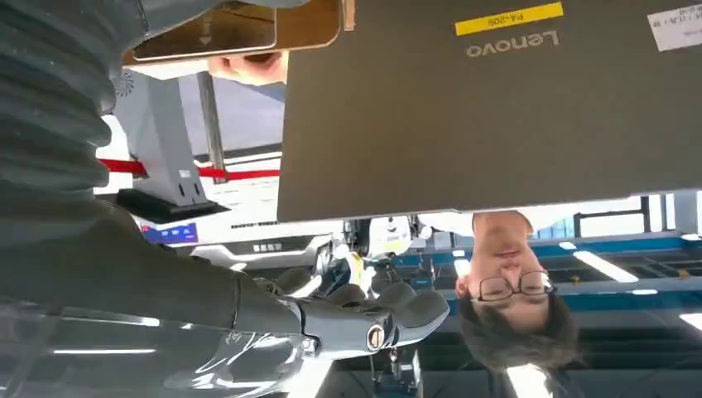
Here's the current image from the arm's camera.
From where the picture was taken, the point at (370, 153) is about 26.6 cm away.
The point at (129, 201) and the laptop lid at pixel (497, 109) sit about 134.9 cm from each other.
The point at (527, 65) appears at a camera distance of 25.1 cm.
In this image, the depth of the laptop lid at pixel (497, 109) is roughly 24.8 cm.
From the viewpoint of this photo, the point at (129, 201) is 126.1 cm away.
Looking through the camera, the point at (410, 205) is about 24.5 cm away.
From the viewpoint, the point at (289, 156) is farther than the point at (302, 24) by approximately 11.3 cm.
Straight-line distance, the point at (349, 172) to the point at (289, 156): 5.5 cm.
